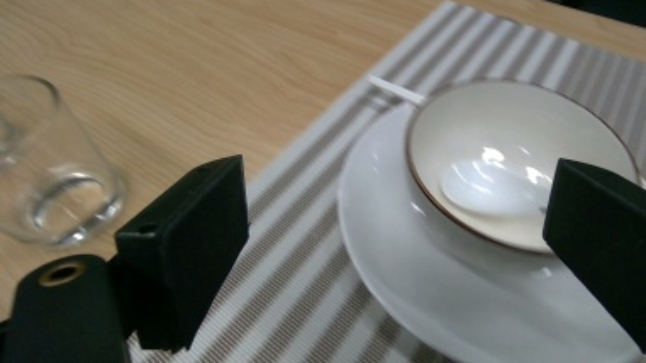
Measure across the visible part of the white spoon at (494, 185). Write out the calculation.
Physical size ≈ 3.1 cm
Edge pixels: (488, 214), (499, 168)
Size in the image = √((499 − 488)² + (214 − 168)²) = 47 px
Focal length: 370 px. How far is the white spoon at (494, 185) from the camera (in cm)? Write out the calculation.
Distance from the camera = focal length × physical size ÷ size in the image = 370 × 3.1 ÷ 47 = 24.4 cm
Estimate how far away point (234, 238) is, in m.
0.086
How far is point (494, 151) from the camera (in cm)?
24.3
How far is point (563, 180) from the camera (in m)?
0.087
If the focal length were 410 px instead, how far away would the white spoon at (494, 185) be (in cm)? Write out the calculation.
Distance from the camera = focal length × physical size ÷ size in the image = 410 × 3.1 ÷ 47 = 27.0 cm
